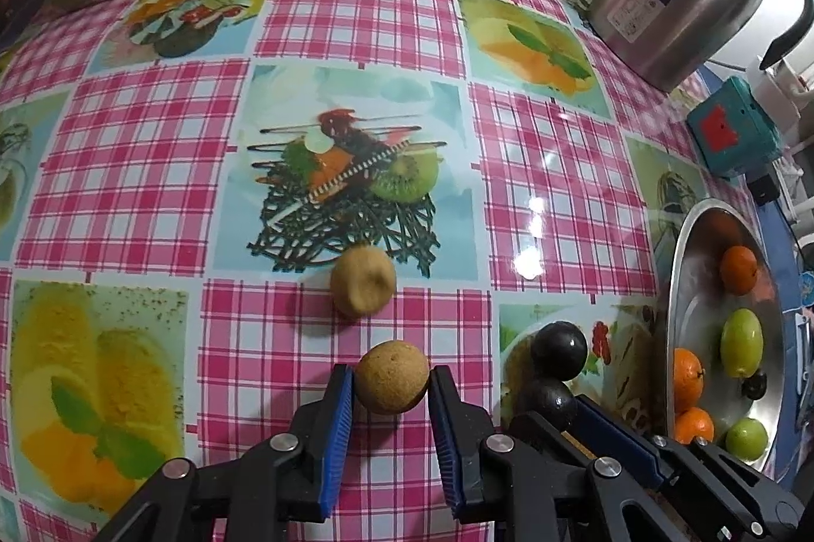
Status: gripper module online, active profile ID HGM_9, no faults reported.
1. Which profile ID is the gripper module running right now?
The active profile ID is HGM_9.
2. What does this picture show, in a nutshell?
It shows a robotic gripper at a round brown object above a patterned tablecloth, with a tray of colourful fruit-like items off to the right.
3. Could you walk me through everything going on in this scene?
A black gripper has its jaws on either side of a round brown object, with a similar one just beyond it, on a table covered in a pink-and-white checked cloth with printed food pictures. Two shiny dark round objects sit nearby, and on the right is a metal tray holding orange and green fruit-like items. A metal container and a teal object with a red patch are near the top right corner.
4. Determine the physical width of the small round brown fruit seen at x=392, y=377. Give it in cm. Just the number.
2.5
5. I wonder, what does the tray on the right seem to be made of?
It seems to be made of shiny metal, perhaps stainless steel.
